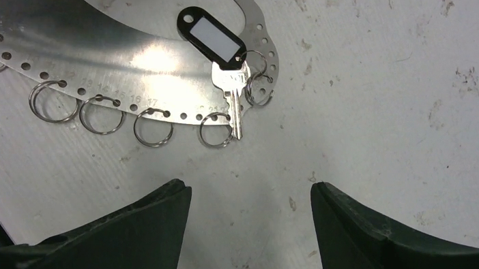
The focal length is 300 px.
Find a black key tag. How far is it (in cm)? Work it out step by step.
Pixel: (222, 46)
Endpoints: (180, 12), (242, 63)
Span in pixels = √((242 − 180)² + (63 − 12)²) = 80 px
True span ≈ 4.9 cm
Distance from the camera = focal length × true span / span in pixels = 300 × 4.9 / 80 = 18.4 cm
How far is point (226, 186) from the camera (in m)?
0.199
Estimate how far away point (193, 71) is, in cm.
18.7
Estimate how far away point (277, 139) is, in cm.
20.7
